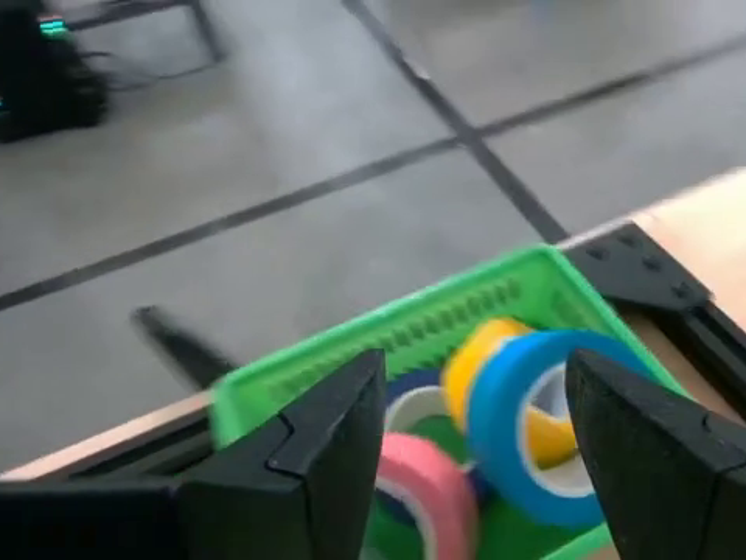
Measured at the fingertips, my distance to the blue tape roll at (561, 506) is 7.9 cm.
Depth-wise, along the approach, the green basket at (527, 287) lies in front of the fingers by 12.5 cm.
Measured left/right from the fingertips, the green basket at (527, 287) sits 3.2 cm to the right.
